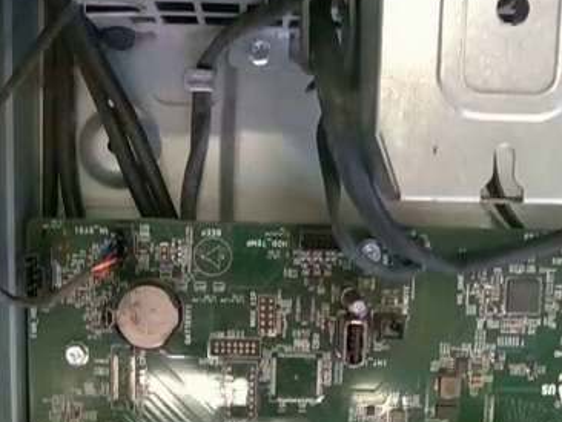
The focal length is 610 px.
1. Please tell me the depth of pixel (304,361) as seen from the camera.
19.9 cm
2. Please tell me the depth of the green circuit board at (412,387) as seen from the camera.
20.1 cm
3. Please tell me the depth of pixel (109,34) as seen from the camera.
20.2 cm
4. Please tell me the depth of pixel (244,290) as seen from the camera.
19.7 cm
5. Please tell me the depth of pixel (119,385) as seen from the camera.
19.6 cm
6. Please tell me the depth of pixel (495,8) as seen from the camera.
11.5 cm
